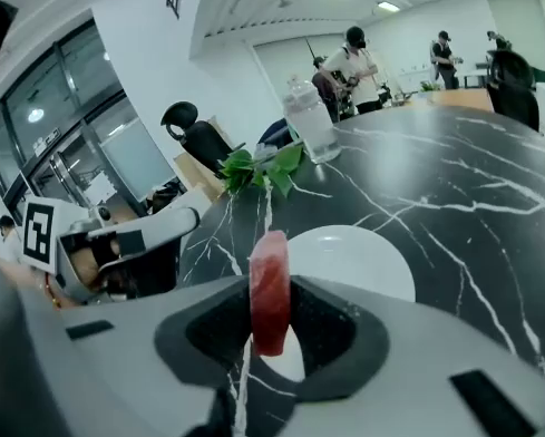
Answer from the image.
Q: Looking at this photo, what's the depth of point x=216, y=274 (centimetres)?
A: Approx. 24.9 centimetres.
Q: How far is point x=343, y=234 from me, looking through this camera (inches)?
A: Approx. 7.2 inches.
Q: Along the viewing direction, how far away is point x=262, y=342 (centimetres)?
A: Approx. 9.5 centimetres.
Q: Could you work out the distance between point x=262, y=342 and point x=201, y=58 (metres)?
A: Approx. 3.414 metres.
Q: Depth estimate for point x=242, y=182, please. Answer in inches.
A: Approx. 20.5 inches.
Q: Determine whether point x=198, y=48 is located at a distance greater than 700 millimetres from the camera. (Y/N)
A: Y.
